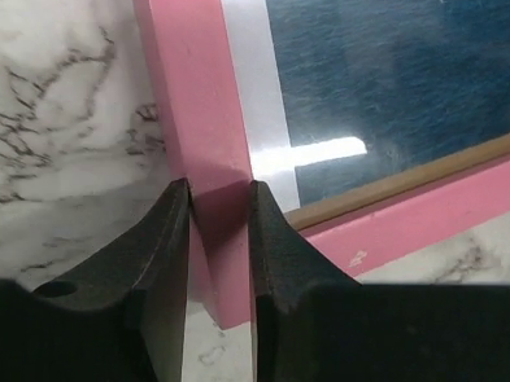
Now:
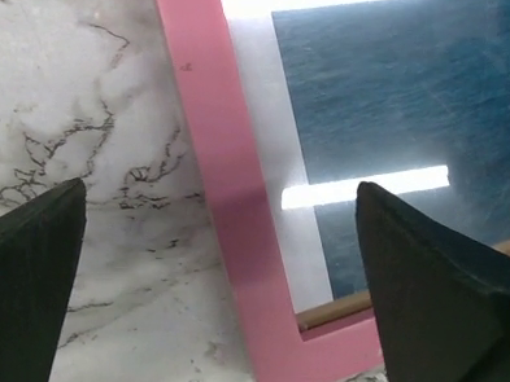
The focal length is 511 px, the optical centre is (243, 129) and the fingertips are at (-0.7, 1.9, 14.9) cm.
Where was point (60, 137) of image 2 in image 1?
[52, 72]
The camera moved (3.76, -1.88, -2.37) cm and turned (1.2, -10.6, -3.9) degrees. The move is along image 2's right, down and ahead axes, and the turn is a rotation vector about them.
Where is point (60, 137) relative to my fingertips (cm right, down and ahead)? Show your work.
Match in image 1: (52, 72)
Lens distortion: small
Without the rotation = (52, 72) rotated by (-1.2, 10.6, 3.9) degrees = (158, 76)
Shift in x = 158 - 60 = 98 px
Pixels from centre = 158 - 243 = -85 px
Depth = (focal length · move right - pixels from centre · move ahead) / shift = (511 · 3.76 - (-85) · (-2.37)) / 98 = (1921.36 - 201.45) / 98 = 1719.91 / 98 = 17.6 cm
Right of the camera = (x - centre x) · depth / focal length = (60 - 243) · 17.6 / 511 = -6.3 cm
Down from the camera = (y - centre y) · depth / focal length = (137 - 129) · 17.6 / 511 = 0.3 cm
Offset = (right, down, depth) - fingertips = (-6.3, 0.3, 17.6) - (-0.7, 1.9, 14.9) = (-5.6, -1.6, 2.7) cm
Between the fingers? no
